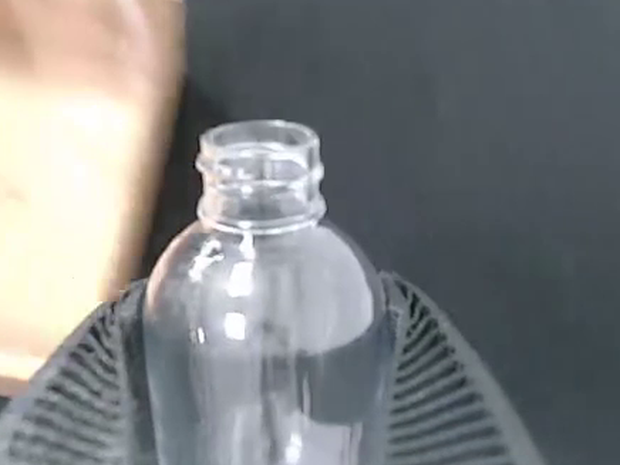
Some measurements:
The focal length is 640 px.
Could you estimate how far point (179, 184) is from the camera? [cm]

Depth: 27.6 cm.

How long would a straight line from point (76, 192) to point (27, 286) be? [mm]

Straight line: 43 mm.

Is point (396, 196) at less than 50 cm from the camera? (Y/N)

Y.

